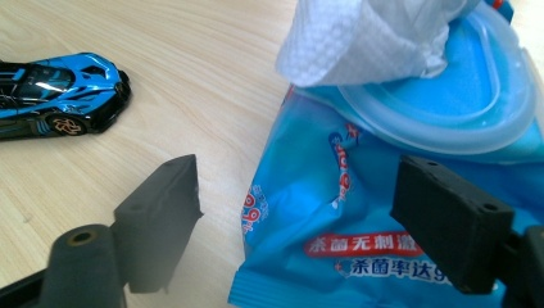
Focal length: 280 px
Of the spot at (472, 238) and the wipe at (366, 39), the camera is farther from the wipe at (366, 39).
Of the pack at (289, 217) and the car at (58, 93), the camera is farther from the car.
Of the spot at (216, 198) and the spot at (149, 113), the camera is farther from the spot at (149, 113).
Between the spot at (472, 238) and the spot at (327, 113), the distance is 0.07m.
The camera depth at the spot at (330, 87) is 0.11m.
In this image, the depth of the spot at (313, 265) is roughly 0.11m.
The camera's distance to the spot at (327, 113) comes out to 0.12m.
